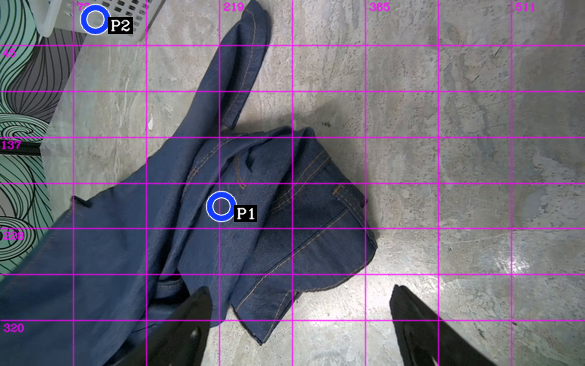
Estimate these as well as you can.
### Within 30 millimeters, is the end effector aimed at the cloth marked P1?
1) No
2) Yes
1

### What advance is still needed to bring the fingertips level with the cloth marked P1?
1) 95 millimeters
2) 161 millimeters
1

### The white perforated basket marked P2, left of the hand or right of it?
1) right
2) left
2

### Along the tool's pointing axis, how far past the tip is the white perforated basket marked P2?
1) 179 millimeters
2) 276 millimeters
2

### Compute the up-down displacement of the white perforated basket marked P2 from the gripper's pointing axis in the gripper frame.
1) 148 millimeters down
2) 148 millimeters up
2

